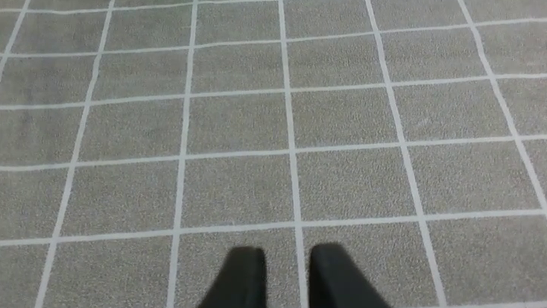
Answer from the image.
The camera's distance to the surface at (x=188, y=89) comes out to 331 mm.
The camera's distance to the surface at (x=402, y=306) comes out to 243 mm.
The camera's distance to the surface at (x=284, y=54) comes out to 346 mm.
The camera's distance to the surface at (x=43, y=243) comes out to 270 mm.
